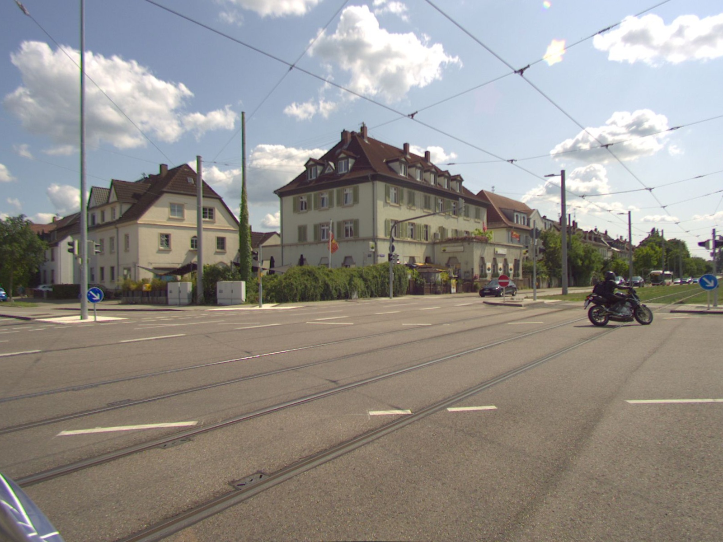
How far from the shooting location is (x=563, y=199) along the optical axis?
1235 inches

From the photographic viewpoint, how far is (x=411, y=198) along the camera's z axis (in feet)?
142

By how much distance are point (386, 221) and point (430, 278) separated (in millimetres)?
6286

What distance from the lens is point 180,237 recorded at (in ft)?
148

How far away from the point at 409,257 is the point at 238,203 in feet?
60.9

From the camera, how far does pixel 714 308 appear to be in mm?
16322

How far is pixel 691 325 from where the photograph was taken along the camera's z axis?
1107 cm

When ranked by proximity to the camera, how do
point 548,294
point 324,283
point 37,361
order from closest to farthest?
point 37,361, point 548,294, point 324,283

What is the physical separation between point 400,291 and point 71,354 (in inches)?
1093

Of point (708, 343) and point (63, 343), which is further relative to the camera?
point (63, 343)

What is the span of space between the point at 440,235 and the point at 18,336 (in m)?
39.4

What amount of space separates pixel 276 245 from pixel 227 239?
5.42 meters

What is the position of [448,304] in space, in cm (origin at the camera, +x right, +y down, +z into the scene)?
(382, 144, 1967)

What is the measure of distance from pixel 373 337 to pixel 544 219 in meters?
71.4

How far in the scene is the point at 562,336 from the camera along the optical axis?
9.83 metres

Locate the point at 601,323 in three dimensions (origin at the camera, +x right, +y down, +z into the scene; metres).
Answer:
(6.42, 1.37, 11.94)

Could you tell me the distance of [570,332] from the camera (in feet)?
34.3

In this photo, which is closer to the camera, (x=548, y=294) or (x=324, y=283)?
(x=548, y=294)

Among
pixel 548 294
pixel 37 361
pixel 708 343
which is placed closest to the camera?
pixel 37 361

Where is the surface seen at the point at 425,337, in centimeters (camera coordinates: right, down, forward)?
(143, 143, 998)

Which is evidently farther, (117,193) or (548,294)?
(117,193)

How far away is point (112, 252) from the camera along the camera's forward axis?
154ft

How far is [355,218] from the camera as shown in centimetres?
4053
